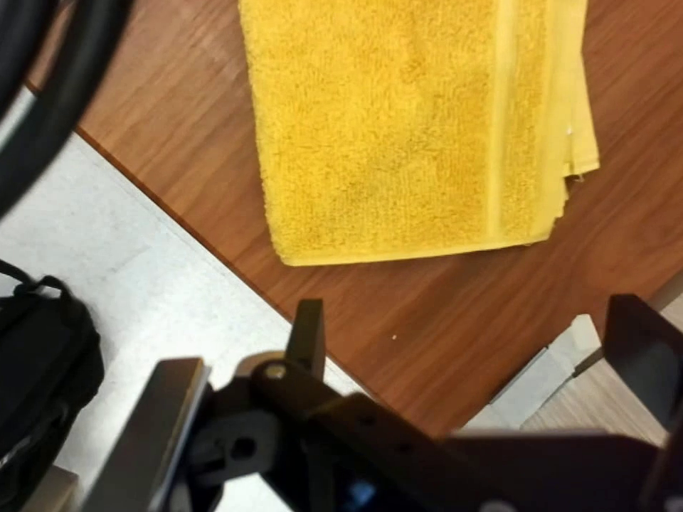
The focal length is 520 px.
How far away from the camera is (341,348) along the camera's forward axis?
29.1 centimetres

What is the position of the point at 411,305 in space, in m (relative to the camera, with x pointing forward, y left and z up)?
(0.288, -0.039, -0.028)

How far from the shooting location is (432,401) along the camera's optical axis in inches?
11.83

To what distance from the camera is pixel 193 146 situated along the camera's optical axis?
272 millimetres

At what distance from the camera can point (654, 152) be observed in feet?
0.899

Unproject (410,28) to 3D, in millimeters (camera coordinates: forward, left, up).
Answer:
(240, -32, 105)

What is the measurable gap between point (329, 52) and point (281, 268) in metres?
0.112

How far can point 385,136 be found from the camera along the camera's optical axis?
248 mm

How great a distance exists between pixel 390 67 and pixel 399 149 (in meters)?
0.038

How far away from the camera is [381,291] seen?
28.6 cm

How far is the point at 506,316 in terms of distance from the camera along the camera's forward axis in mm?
291

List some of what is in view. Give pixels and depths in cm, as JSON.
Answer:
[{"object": "towel", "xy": [405, 127], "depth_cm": 24.7}]

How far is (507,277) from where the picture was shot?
286 mm

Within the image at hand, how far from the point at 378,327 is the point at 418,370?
3.6 centimetres

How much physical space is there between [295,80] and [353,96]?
0.028m
